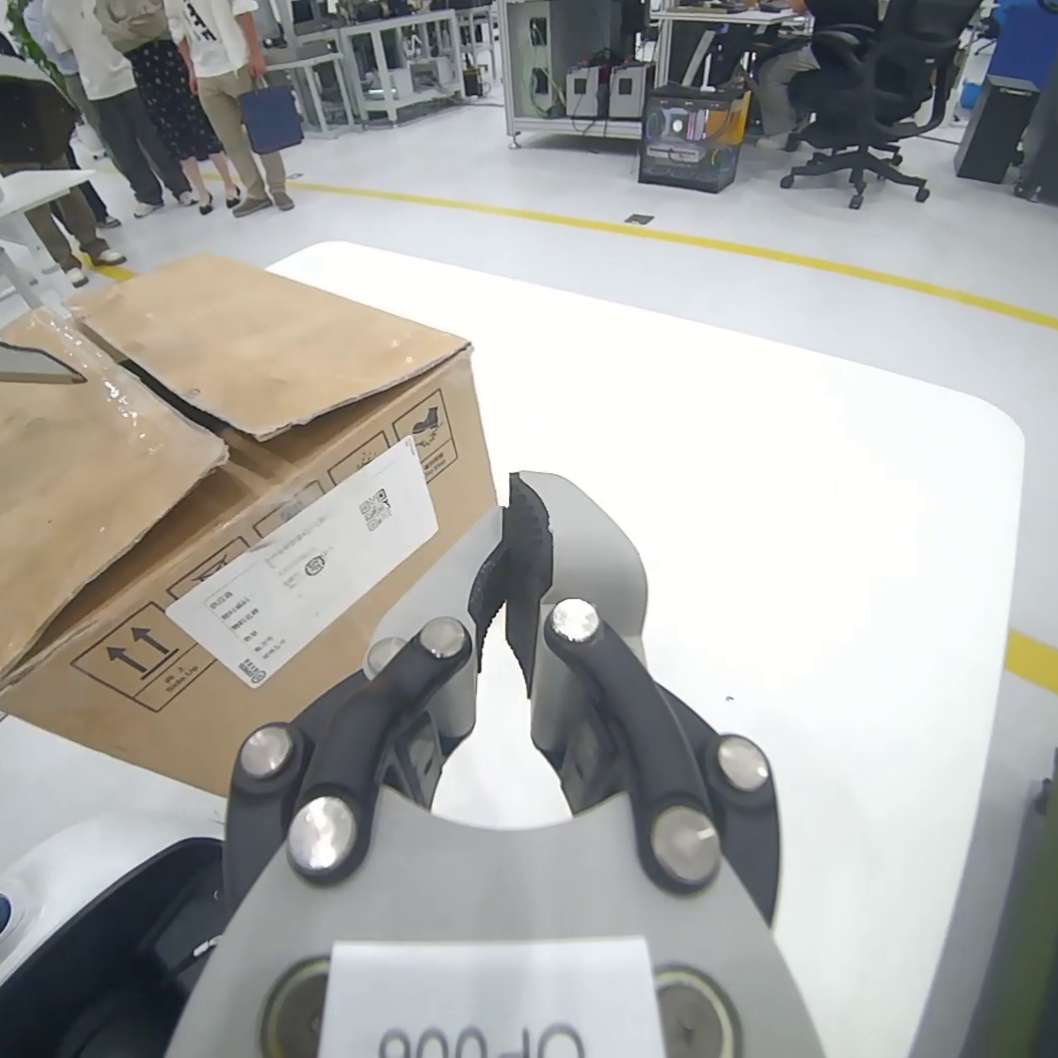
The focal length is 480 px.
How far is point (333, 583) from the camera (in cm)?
24.7
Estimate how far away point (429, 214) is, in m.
2.534
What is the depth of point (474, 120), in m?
3.764
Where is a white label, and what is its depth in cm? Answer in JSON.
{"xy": [254, 615], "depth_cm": 21.8}
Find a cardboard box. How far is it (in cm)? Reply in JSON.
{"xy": [152, 585], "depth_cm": 17.5}
